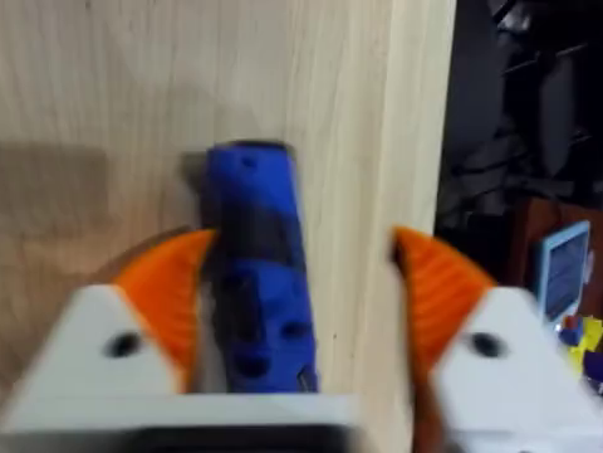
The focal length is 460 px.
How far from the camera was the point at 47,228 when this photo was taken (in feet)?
0.555

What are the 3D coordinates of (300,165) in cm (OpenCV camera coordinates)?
(0.0, -3.5, 26.0)

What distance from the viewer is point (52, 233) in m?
0.171

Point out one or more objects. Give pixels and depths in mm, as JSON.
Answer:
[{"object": "screwdriver", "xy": [253, 272], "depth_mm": 207}]

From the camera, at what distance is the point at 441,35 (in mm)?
346

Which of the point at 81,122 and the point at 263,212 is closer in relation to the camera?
the point at 81,122

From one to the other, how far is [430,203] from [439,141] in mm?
50

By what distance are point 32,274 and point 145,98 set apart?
0.081 m

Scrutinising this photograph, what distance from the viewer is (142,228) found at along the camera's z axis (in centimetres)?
19.7

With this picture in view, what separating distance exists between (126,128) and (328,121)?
124 millimetres

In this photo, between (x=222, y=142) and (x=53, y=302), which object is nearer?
(x=53, y=302)

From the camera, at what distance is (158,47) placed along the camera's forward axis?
0.188 meters

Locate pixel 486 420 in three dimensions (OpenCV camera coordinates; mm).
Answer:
(46, 48, 116)

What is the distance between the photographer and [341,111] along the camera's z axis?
0.909 feet

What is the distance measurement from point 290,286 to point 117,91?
0.111m

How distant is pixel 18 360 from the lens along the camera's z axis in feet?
0.560

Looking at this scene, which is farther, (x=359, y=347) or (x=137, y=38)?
(x=359, y=347)

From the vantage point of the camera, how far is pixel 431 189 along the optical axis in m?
0.376
